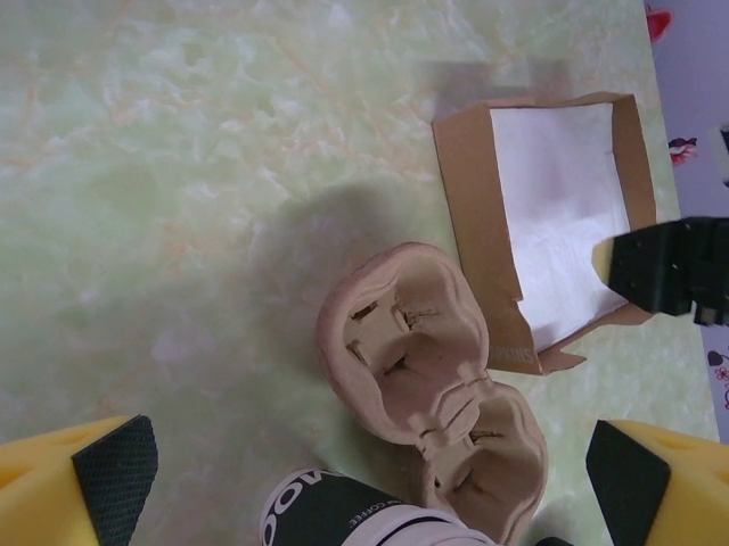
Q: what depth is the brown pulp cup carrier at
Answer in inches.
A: 12.1
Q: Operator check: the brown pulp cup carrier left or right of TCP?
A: right
